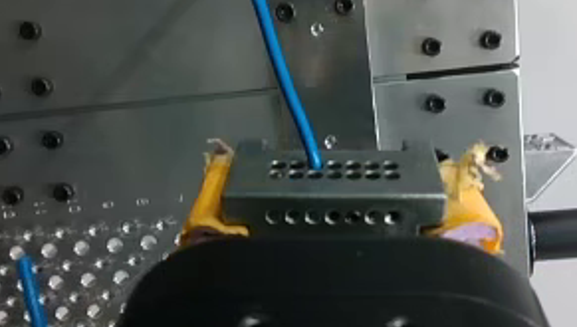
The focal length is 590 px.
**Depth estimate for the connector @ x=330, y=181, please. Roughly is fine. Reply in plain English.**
5 inches, roughly.

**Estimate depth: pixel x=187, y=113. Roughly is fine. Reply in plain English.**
Somewhere near 13 inches.

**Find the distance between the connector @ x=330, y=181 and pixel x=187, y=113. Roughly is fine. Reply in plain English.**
Around 9 inches.

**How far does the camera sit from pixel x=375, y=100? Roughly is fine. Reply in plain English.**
Roughly 12 inches from the viewpoint.

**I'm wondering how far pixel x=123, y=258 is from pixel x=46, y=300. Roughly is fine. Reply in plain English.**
2 inches or so.

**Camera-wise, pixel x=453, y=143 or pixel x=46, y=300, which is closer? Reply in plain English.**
Pixel x=453, y=143 is closest.

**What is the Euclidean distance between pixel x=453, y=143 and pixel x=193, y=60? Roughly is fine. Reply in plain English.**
Around 6 inches, point to point.

